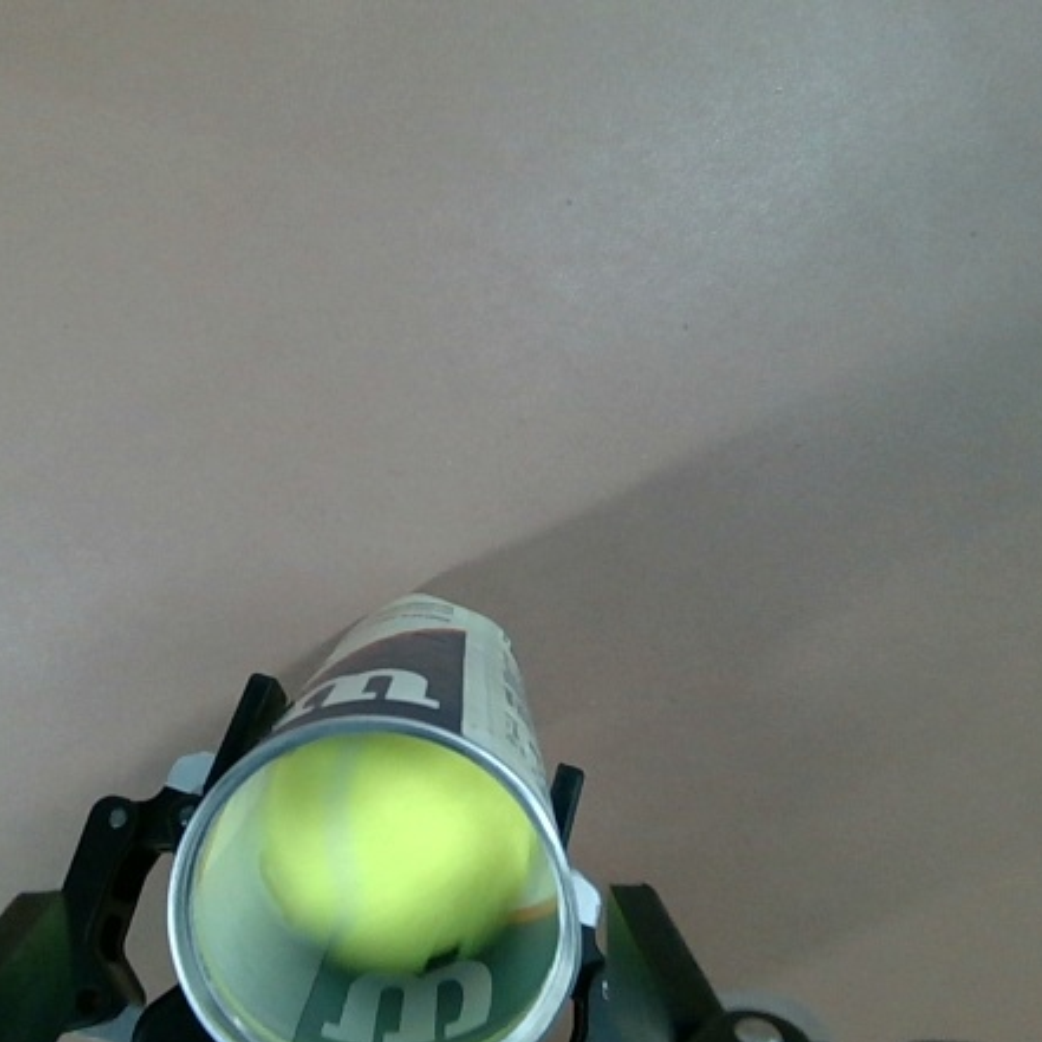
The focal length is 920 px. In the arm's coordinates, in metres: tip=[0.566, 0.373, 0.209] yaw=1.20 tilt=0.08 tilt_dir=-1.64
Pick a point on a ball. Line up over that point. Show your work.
Ball: at (381, 847)
Going straight down, the gripper lands at: (355, 846)
Offset right in the picture ≈ 0.005 m
Offset up in the picture ≈ 0.000 m
Picture right, in the arm's axes = (cos(yaw), sin(yaw)) = (cos(1.20), sin(1.20)) = (0.362, 0.932)
Picture up, in the arm's axes = (-sin(yaw), cos(yaw)) = (-0.932, 0.362)
Move = offset right × picture right + offset up × picture up = 0.005 × (0.362, 0.932) + 0.000 × (-0.932, 0.362) = (0.002, 0.005) m
New position = tip + move = (0.566, 0.373) + (0.002, 0.005) = (0.568, 0.378) m
Distance to move = √(0.002² + 0.005²) = 0.005 m
Lined up to begin with (within 0.02 m)? 0.005 < 0.02, so yes
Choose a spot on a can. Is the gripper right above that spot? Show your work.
Can: at (372, 913)
Going straight down, the gripper lands at: (355, 846)
Offset right in the picture ≈ 0.004 m
Offset up in the picture ≈ -0.015 m
Picture right, in the arm's axes = (cos(yaw), sin(yaw)) = (cos(1.20), sin(1.20)) = (0.362, 0.932)
Picture up, in the arm's axes = (-sin(yaw), cos(yaw)) = (-0.932, 0.362)
Move = offset right × picture right + offset up × picture up = 0.004 × (0.362, 0.932) + (-0.015) × (-0.932, 0.362) = (0.015, -0.002) m
New position = tip + move = (0.566, 0.373) + (0.015, -0.002) = (0.581, 0.371) m
Distance to move = √(0.015² + (-0.002)²) = 0.015 m
Lined up (within 0.02 m)? 0.015 < 0.02, so yes
